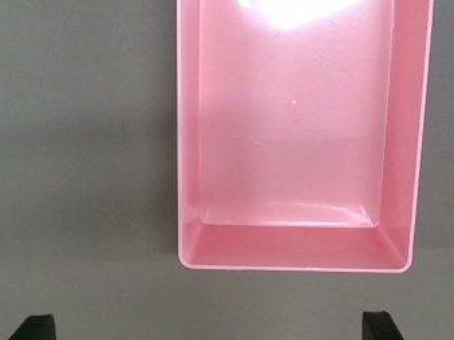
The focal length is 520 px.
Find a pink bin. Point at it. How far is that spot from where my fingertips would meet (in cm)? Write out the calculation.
Where the fingertips would meet: pixel (210, 321), depth: about 16.4 cm
Pink bin: pixel (304, 40), depth: about 58.8 cm
Forward = object depth - fingertip depth = 58.8 - 16.4 = 42.4 cm
Right of the fingertips: about 7.9 cm
Down from the fingertips: about -16.5 cm
Straight-line distance = sqrt(forward^2 + right^2 + down^2) = sqrt(42.4^2 + 7.9^2 + (-16.5)^2) = 46.2 cm
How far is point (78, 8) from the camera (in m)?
0.59
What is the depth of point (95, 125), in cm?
61.3
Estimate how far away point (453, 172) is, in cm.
61.2
